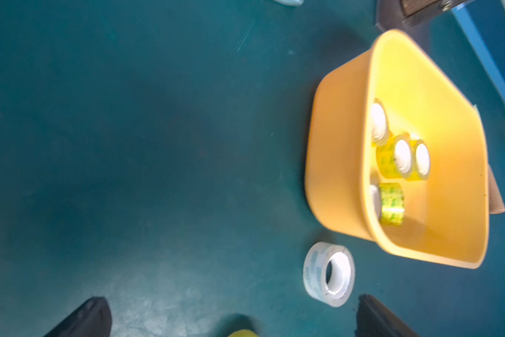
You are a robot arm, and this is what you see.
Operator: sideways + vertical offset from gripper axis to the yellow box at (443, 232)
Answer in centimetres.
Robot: Move the gripper 24.2 cm to the right and 11.8 cm down.
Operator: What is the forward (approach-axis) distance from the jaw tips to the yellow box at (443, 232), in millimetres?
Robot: 156 mm from the fingertips.
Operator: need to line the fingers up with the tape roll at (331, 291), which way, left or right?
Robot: That's right.
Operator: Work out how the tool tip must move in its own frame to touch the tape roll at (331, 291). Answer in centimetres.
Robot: The hand-frame displacement from the fingertips to the tape roll at (331, 291) is 8.1 cm to the right, 10.1 cm down and 7.5 cm forward.
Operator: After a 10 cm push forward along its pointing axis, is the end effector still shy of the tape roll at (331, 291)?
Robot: No
